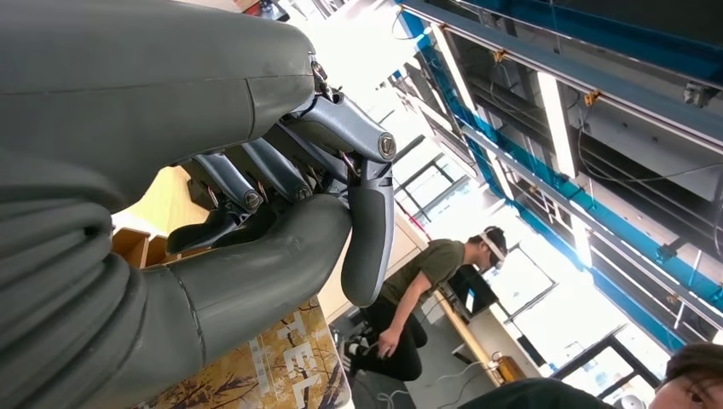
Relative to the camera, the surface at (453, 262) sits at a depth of 1.76 m.
